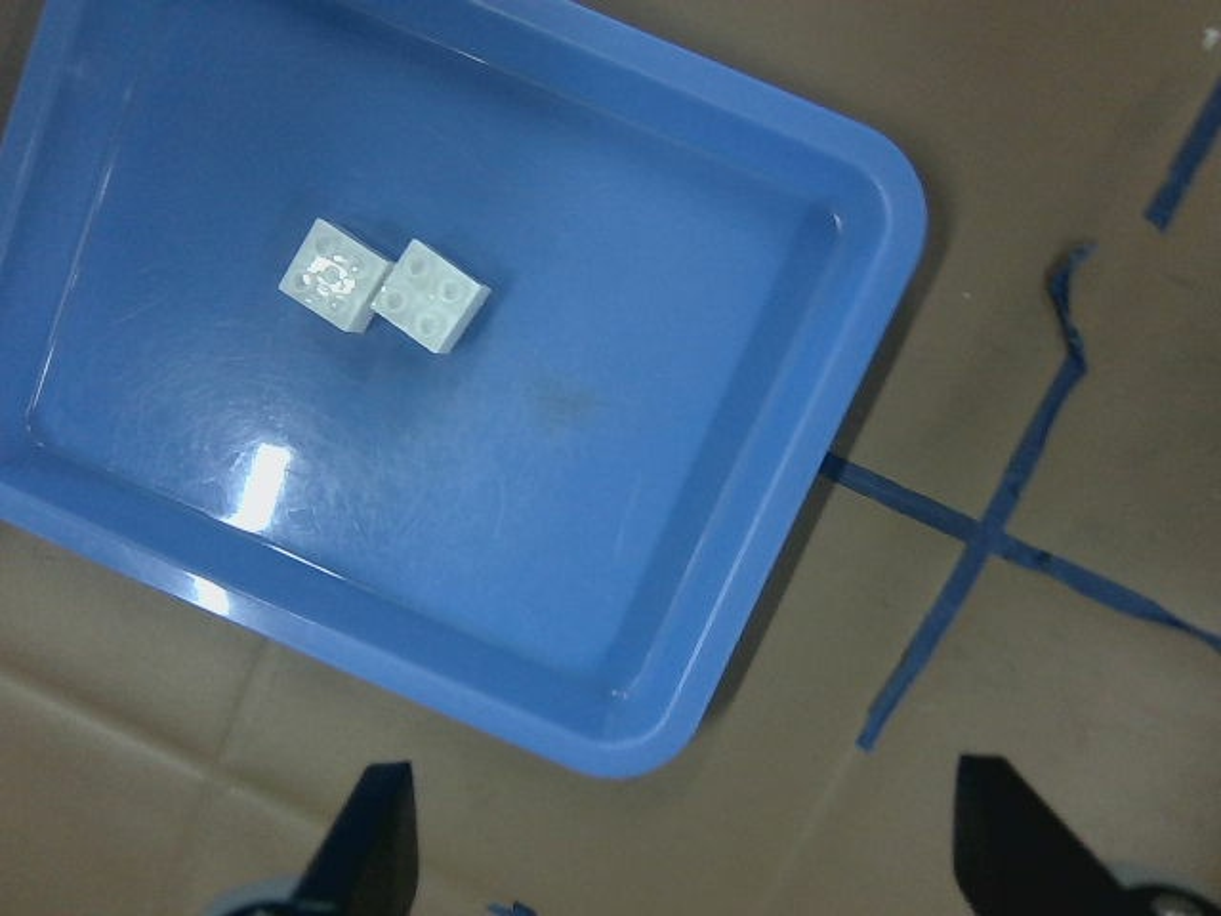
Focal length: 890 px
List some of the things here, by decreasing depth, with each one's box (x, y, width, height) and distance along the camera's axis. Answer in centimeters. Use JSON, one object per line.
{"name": "blue plastic tray", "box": [0, 0, 925, 777], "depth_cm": 37.0}
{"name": "blue tape strip", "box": [820, 454, 159, 86], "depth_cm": 35.7}
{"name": "blue tape strip", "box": [1002, 538, 219, 115], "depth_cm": 35.6}
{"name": "white toy block", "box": [279, 219, 112, 113], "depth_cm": 34.4}
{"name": "white toy block", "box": [372, 240, 118, 113], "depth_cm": 34.3}
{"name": "blue tape strip", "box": [1145, 80, 76, 151], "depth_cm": 33.4}

